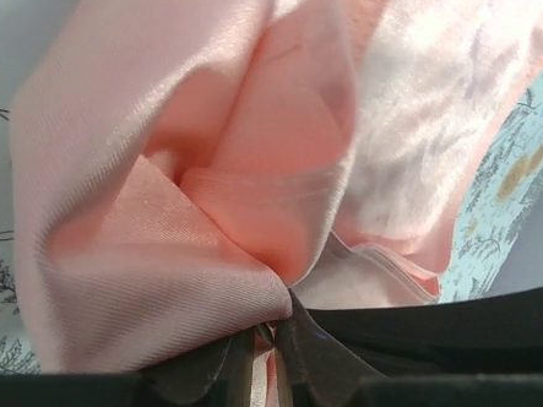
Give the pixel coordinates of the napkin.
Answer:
(253, 184)

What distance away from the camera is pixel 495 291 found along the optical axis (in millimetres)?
540

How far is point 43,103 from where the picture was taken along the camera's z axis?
0.313 ft

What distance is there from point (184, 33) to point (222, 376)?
6.8 centimetres

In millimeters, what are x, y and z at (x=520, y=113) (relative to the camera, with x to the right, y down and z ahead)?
(160, -58, 312)

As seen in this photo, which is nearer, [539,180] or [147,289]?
[147,289]

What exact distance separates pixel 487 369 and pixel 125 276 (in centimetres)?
9.6

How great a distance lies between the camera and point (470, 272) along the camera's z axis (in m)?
0.42

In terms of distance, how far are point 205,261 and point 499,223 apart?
1.200 feet

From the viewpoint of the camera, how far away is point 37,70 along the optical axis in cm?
9.7

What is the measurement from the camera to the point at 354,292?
9.31 inches

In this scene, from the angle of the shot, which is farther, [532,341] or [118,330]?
[532,341]

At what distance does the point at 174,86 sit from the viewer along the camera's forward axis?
101 mm

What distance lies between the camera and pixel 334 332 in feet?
0.48

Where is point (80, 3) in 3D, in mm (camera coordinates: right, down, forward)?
(-39, -40, 99)

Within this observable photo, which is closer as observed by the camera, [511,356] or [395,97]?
[511,356]

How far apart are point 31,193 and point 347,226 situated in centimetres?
14.0

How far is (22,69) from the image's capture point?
9.8cm
